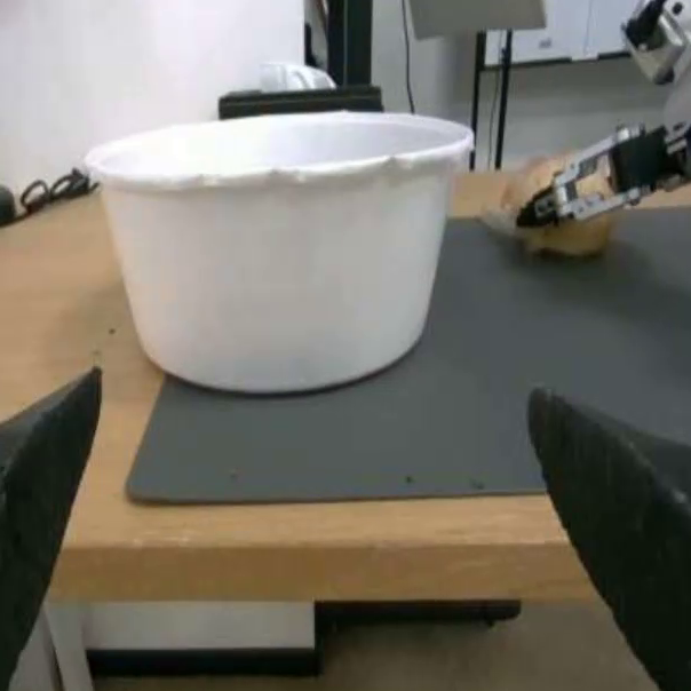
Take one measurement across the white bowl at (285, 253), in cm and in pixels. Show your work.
True span ≈ 17.8 cm
Edges: (119, 264), (440, 244)
Span in the image = √((440 − 119)² + (264 − 244)²) = 322 px
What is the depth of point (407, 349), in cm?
32.5
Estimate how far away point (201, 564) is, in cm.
22.9
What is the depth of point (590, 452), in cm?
10.1
